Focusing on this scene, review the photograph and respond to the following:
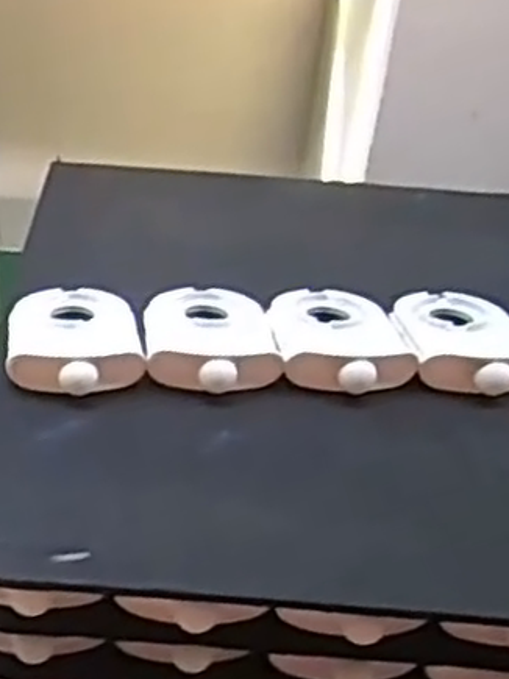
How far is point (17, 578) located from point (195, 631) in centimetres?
6.6

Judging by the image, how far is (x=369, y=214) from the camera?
0.67 meters

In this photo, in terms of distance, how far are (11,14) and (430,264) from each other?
1487 millimetres

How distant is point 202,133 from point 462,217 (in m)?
1.29

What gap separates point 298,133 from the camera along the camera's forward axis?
1871mm

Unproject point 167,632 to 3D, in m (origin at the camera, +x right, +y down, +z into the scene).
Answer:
(-0.031, 0.105, 0.369)

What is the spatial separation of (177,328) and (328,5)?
4.392 feet

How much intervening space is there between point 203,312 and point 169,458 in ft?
0.35

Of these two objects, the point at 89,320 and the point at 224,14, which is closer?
the point at 89,320

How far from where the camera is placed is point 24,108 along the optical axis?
201.1cm

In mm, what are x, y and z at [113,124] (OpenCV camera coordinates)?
(-258, -387, 1950)

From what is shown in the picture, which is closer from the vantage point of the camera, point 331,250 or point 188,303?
point 188,303

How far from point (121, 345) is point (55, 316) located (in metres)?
0.05

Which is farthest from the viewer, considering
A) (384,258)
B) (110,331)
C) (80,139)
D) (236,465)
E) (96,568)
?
(80,139)

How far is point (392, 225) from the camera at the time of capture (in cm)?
66.4

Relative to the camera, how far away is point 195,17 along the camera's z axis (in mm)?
1799

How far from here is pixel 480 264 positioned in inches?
25.48

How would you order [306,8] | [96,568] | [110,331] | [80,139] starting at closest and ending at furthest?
[96,568], [110,331], [306,8], [80,139]

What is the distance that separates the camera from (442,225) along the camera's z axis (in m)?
0.66

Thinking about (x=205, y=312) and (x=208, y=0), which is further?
(x=208, y=0)

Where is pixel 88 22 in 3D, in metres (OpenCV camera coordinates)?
(-0.291, -0.545, 1.880)

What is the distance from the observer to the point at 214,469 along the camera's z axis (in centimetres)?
42.3

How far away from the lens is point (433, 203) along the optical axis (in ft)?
2.18
